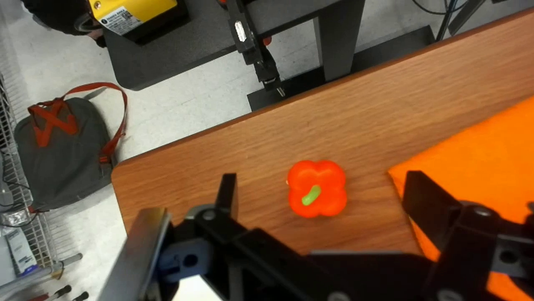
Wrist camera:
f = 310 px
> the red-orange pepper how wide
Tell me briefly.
roughly 1.6 in
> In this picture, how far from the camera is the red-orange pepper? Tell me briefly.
It's about 9.1 in away.
